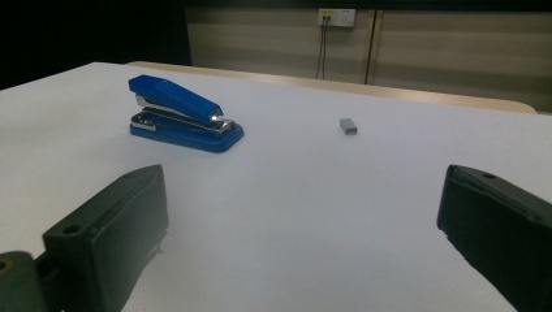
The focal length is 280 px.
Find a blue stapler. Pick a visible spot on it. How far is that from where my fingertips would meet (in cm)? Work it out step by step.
Where the fingertips would meet: pixel (298, 172), depth: about 11.2 cm
Blue stapler: pixel (179, 120), depth: about 30.5 cm
Ahead = object depth - fingertip depth = 30.5 - 11.2 = 19.3 cm
Right of the fingertips: about -11.3 cm
Down from the fingertips: about -4.5 cm
Total distance = sqrt(ahead^2 + right^2 + down^2) = sqrt(19.3^2 + (-11.3)^2 + (-4.5)^2) = 22.8 cm
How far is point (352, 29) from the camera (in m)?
1.357
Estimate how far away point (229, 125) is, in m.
0.302
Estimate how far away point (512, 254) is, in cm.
6.6
